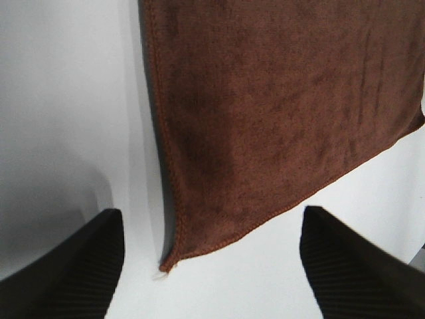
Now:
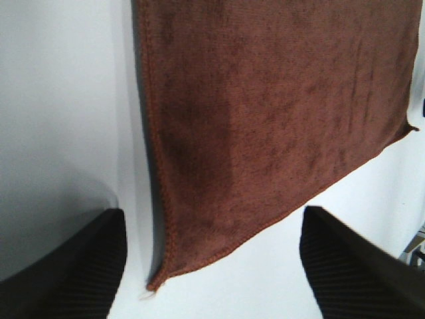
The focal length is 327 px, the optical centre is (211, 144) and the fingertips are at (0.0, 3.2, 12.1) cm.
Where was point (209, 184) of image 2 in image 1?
[217, 171]
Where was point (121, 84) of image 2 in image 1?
[130, 74]
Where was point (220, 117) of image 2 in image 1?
[226, 107]
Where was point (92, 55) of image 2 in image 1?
[102, 47]
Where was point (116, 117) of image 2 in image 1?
[126, 107]
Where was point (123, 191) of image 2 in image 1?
[134, 176]
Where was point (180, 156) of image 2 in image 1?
[188, 143]
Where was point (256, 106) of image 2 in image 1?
[262, 95]
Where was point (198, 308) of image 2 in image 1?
[210, 291]
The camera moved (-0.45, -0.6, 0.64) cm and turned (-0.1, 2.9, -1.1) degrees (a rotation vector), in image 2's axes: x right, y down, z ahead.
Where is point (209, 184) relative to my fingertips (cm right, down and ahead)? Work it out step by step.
In image 1: (217, 171)
Lens distortion: small
With the camera's turn undone = (217, 171) rotated by (0.1, -2.9, 1.1) degrees = (200, 170)
Parallax in y = 170 - 184 = -14 px
Pixels from centre = 170 - 144 = 26 px
Depth = (focal length * move down - pixels from centre * move ahead) / parallax = (327 * (-0.6) - 26 * 0.64) / (-14) = (-196.2 - 16.64) / (-14) = -212.84 / (-14) = 15.2 cm
Right of the camera = (x - centre x) * depth / focal length = (209 - 211) * 15.2 / 327 = -0.1 cm
Down from the camera = (y - centre y) * depth / focal length = (184 - 144) * 15.2 / 327 = 1.9 cm
Offset = (right, down, depth) - fingertips = (-0.1, 1.9, 15.2) - (0.0, 3.2, 12.1) = (-0.1, -1.3, 3.1) cm
If I closed now, would that point be between the fingertips? no
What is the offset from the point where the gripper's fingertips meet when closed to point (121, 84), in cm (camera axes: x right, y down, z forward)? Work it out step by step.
In image 1: (130, 74)
Lens distortion: small, but the parallax is too slight for a reliable depth
Estimated depth ≈ 11.3 cm
Right of the camera = (x - centre x) * depth / focal length = (121 - 211) * 11.3 / 327 = -3.1 cm
Down from the camera = (y - centre y) * depth / focal length = (84 - 144) * 11.3 / 327 = -2.1 cm
Offset = (right, down, depth) - fingertips = (-3.1, -2.1, 11.3) - (0.0, 3.2, 12.1) = (-3.1, -5.3, -0.8) cm
If I closed now, would that point be between the fingertips? no
